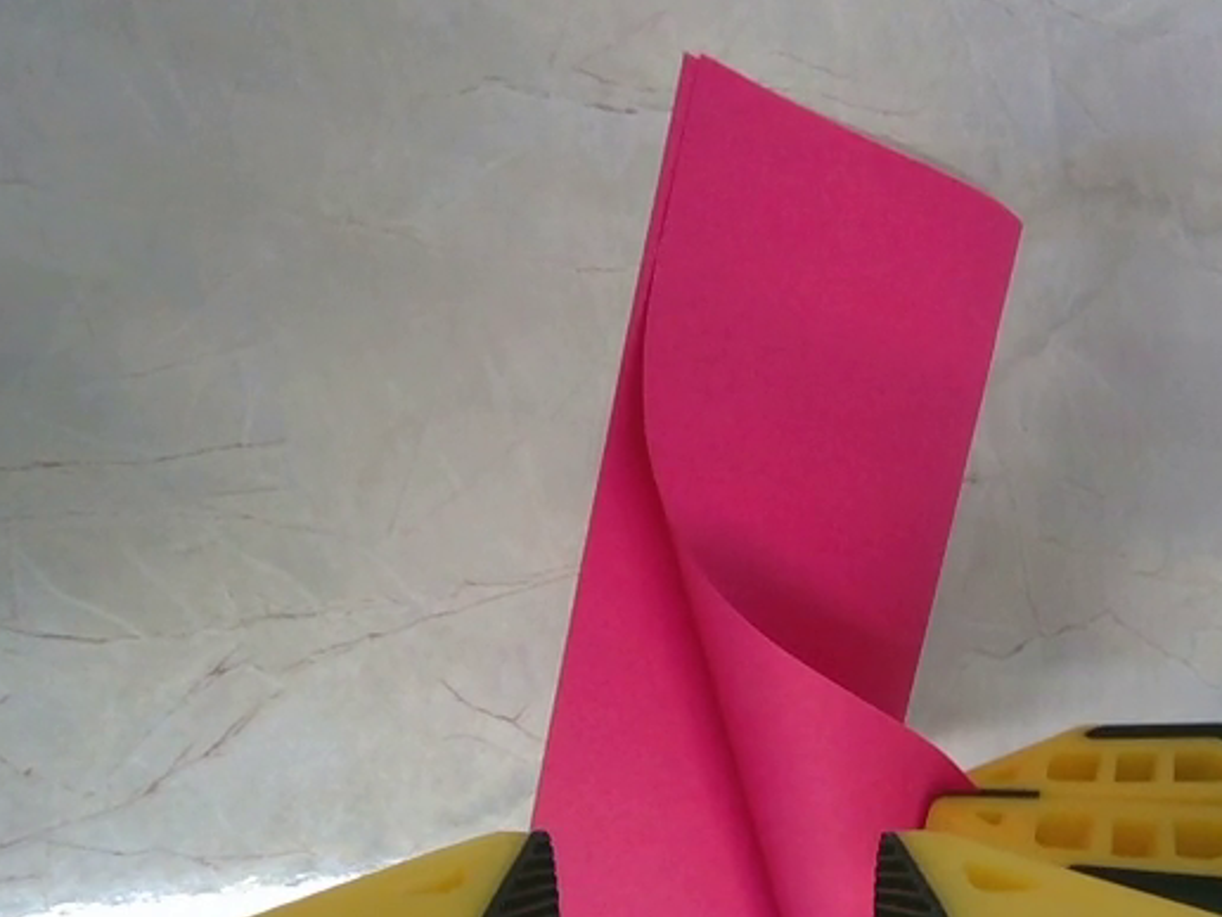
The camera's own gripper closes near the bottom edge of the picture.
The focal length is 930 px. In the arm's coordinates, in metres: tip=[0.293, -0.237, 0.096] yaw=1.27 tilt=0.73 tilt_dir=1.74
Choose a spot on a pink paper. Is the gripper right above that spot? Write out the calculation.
Pink paper: pixel (732, 754)
Going straight down, the gripper lands at: (412, 687)
Offset right in the image ≈ 0.065 m
Offset up in the image ≈ -0.027 m
Image right, in the arm's axes = (cos(yaw), sin(yaw)) = (cos(1.27), sin(1.27)) = (0.296, 0.955)
Image up, in the arm's axes = (-sin(yaw), cos(yaw)) = (-0.955, 0.296)
Move = offset right · image right + offset up · image up = 0.065 · (0.296, 0.955) + (-0.027) · (-0.955, 0.296) = (0.045, 0.054) m
Goal = tip + move = (0.293, -0.237) + (0.045, 0.054) = (0.338, -0.183) m
Length of the move = √(0.045² + 0.054²) = 0.070 m
Lined up (within 0.02 m)? 0.070 ≥ 0.02, so no
